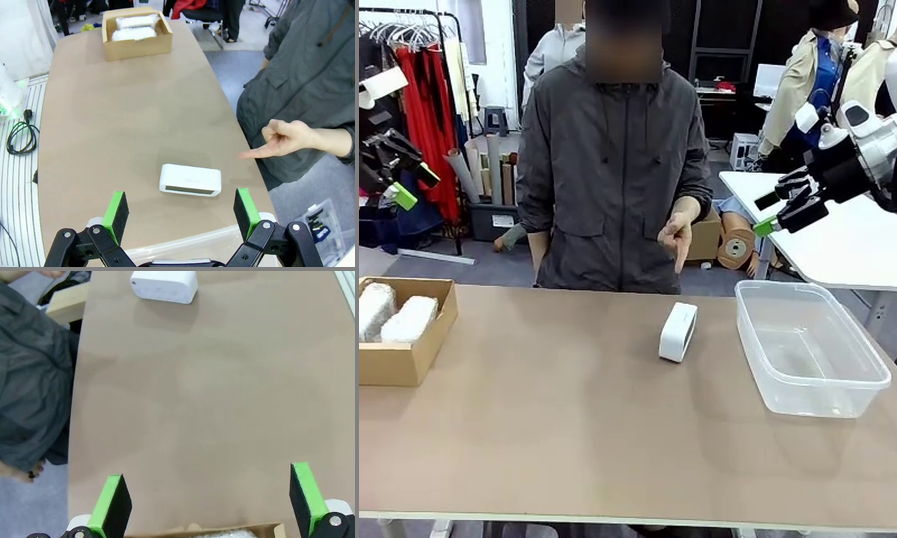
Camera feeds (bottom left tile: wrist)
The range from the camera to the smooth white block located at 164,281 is 56 centimeters.
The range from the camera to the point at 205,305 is 60 centimeters.
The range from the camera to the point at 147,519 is 48 centimeters.
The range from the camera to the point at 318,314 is 55 centimeters.
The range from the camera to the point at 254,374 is 53 centimeters.
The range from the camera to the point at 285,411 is 49 centimeters.
